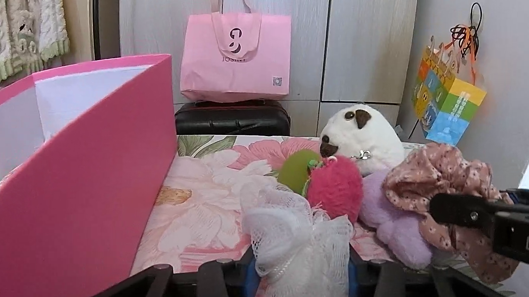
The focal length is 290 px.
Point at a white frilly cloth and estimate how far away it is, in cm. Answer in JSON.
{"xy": [300, 248], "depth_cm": 13.0}
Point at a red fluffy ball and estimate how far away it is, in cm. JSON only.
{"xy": [334, 187], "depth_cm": 18.7}
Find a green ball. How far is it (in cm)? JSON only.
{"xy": [294, 171], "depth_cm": 23.7}
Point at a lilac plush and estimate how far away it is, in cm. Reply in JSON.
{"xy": [397, 227], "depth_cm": 19.4}
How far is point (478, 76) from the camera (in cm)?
63.2
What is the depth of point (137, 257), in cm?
17.5
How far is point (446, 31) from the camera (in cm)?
76.3
